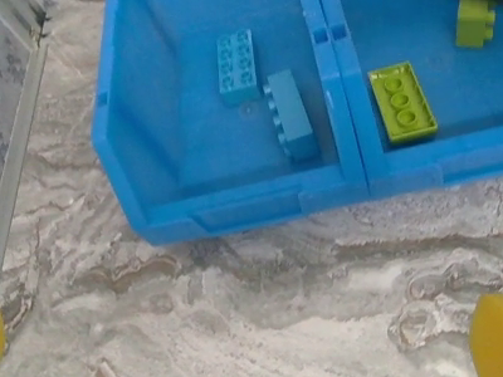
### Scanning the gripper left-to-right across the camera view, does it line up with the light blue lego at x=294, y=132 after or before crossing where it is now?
after

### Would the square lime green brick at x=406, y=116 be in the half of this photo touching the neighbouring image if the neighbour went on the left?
no

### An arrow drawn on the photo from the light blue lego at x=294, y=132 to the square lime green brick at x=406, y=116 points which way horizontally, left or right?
right

